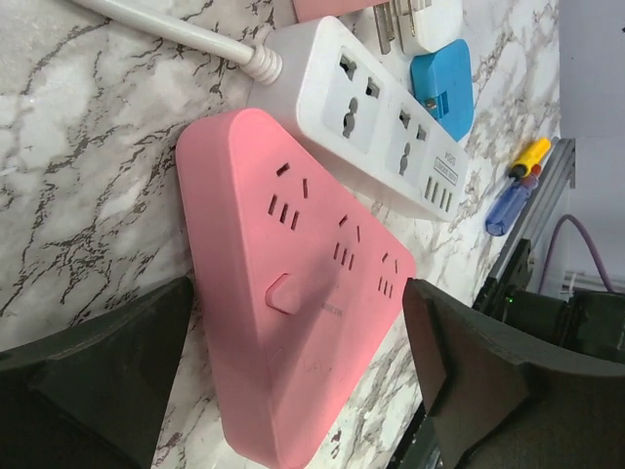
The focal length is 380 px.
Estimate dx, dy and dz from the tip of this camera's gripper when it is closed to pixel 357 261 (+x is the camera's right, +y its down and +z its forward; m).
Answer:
(0.026, -0.009, 0.028)

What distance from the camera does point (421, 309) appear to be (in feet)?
0.421

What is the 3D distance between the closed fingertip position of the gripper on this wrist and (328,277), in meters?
0.017

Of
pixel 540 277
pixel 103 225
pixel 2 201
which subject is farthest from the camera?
pixel 540 277

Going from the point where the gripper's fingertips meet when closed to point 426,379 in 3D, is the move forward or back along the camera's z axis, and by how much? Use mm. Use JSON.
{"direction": "back", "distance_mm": 26}

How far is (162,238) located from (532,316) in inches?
16.17

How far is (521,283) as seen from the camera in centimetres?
49.1

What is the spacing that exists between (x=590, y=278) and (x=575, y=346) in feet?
1.316

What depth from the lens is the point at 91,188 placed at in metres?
0.123

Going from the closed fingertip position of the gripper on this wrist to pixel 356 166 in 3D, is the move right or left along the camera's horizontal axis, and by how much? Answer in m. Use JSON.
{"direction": "right", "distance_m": 0.025}

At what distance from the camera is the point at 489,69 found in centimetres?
33.3

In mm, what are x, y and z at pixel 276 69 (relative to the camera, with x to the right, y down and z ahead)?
(-15, -66, 148)

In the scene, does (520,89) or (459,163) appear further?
(520,89)

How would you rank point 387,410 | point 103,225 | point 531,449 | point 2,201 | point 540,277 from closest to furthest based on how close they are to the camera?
point 531,449, point 2,201, point 103,225, point 387,410, point 540,277

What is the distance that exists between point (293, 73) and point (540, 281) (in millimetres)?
574

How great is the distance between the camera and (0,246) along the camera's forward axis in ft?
0.357

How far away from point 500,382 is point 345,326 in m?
0.097

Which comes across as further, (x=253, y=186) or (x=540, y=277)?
(x=540, y=277)

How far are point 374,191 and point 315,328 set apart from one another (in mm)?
90

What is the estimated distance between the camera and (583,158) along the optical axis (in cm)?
57.8

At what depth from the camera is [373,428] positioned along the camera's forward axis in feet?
0.946

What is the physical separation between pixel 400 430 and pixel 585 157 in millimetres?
509

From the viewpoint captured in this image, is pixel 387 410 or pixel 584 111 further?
pixel 584 111

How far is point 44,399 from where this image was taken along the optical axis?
0.068 metres

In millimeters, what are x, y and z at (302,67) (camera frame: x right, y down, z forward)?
(-5, -64, 142)

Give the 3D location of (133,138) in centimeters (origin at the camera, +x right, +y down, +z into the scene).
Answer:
(-6.2, -3.4, 13.0)

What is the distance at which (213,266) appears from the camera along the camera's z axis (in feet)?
0.441
